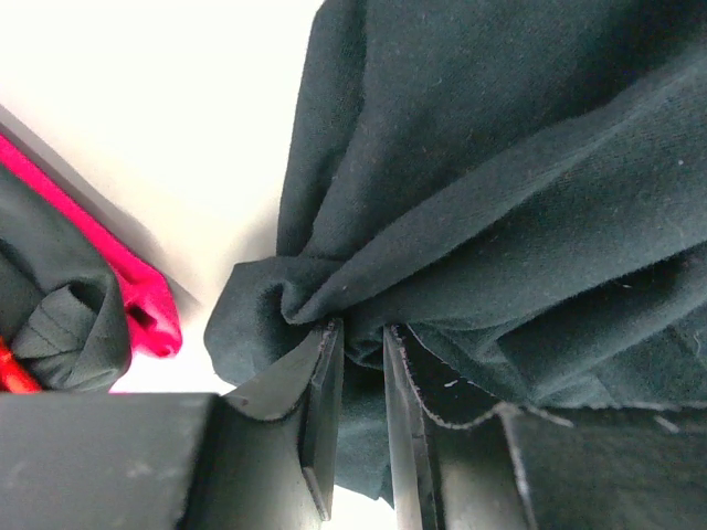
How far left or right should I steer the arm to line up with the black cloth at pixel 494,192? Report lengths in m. right by 0.035 m
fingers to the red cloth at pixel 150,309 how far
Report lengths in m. 0.100 m
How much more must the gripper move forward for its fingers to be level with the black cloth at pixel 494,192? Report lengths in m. 0.008 m
